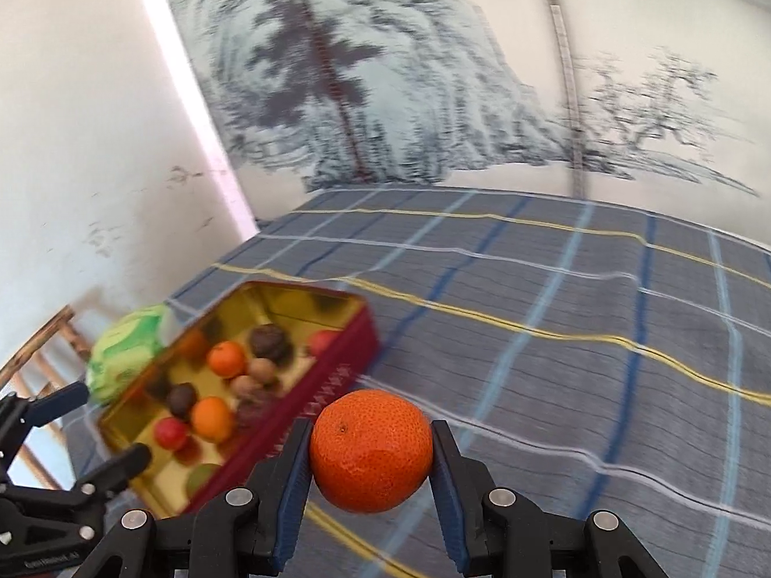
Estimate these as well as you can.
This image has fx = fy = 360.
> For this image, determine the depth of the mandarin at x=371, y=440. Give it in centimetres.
9.8 centimetres
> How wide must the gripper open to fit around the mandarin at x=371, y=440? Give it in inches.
1.4 inches
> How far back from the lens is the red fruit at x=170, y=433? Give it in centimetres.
26.9 centimetres
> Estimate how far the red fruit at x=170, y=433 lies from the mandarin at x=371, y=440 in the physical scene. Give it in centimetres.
25.0 centimetres
